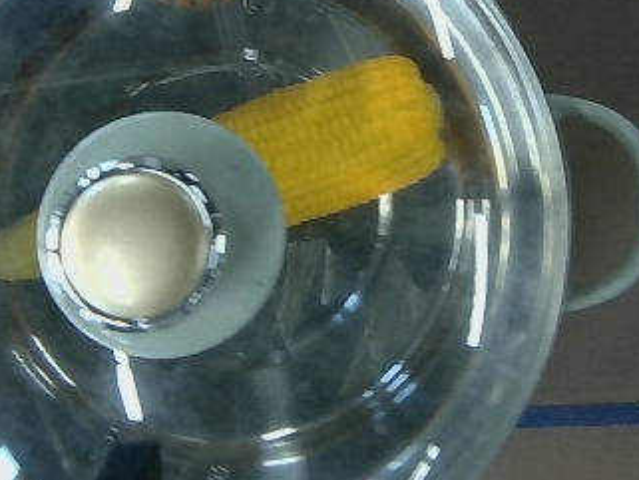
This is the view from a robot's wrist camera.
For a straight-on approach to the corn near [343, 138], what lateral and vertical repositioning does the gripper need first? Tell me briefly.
Jog 0.021 m to the left and 0.034 m up.
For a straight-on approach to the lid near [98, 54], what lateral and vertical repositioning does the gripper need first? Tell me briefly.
Jog 0.118 m to the left and 0.063 m up.
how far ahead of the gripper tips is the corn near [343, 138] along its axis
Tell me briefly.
Around 0.171 m to go.
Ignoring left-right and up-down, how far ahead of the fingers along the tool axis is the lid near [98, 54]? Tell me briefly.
Around 0.210 m to go.
